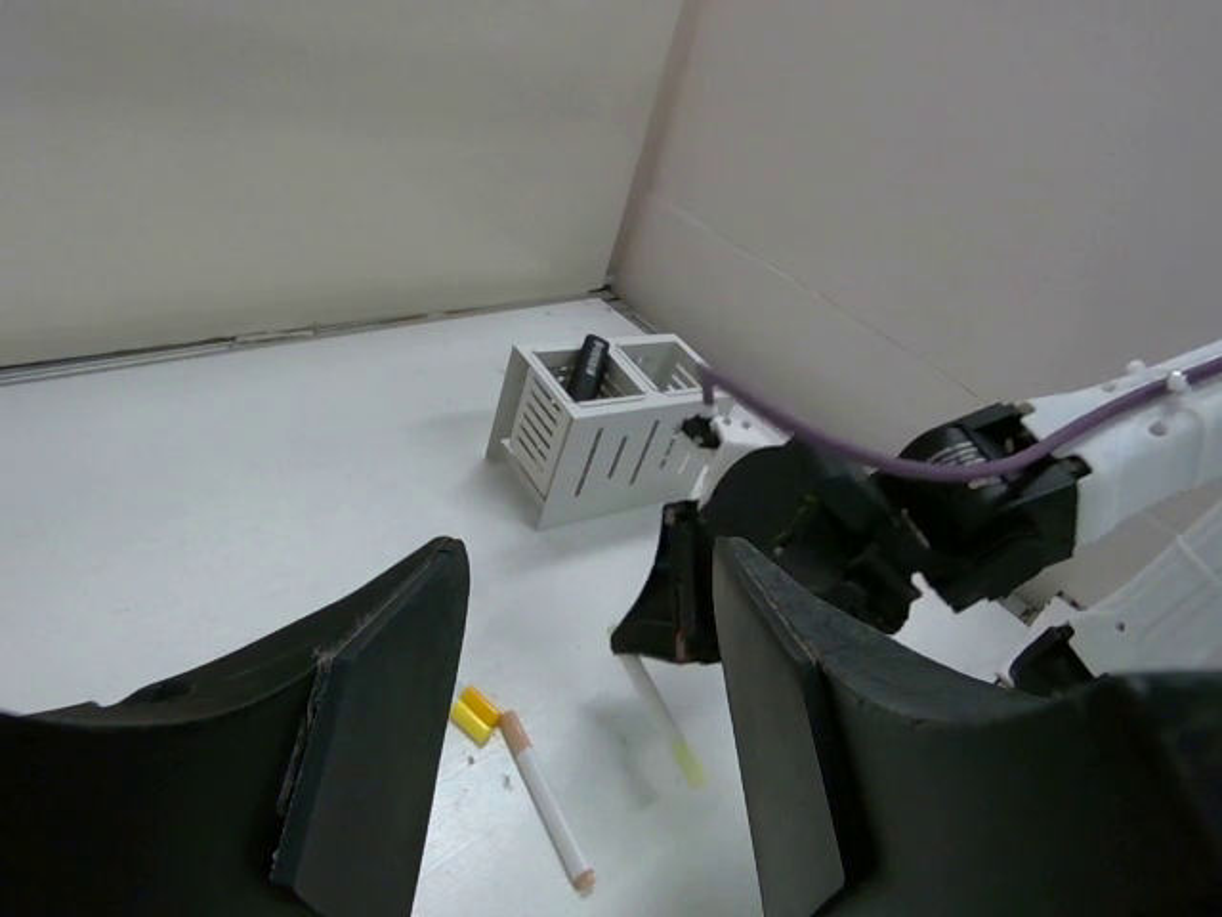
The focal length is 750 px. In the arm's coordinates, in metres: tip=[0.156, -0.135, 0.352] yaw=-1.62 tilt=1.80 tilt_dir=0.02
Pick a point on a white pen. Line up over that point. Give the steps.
White pen: pixel (575, 860)
Going straight down, the gripper lands: below the picture
Error right in the picture ~ 0.085 m
Error up in the picture ~ 0.107 m
Picture right, in the arm's axes = (cos(yaw), sin(yaw)) = (cos(-1.62), sin(-1.62)) = (-0.049, -0.999)
Picture up, in the arm's axes = (-sin(yaw), cos(yaw)) = (0.999, -0.049)
Move = error right * picture right + error up * picture up = 0.085 * (-0.049, -0.999) + 0.107 * (0.999, -0.049) = (0.103, -0.090) m
New position = tip + move = (0.156, -0.135) + (0.103, -0.090) = (0.259, -0.225) m
Length of the move = sqrt(0.103**2 + (-0.090)**2) = 0.137 m
Lined up already (within 0.02 m)? 0.137 >= 0.02, so no
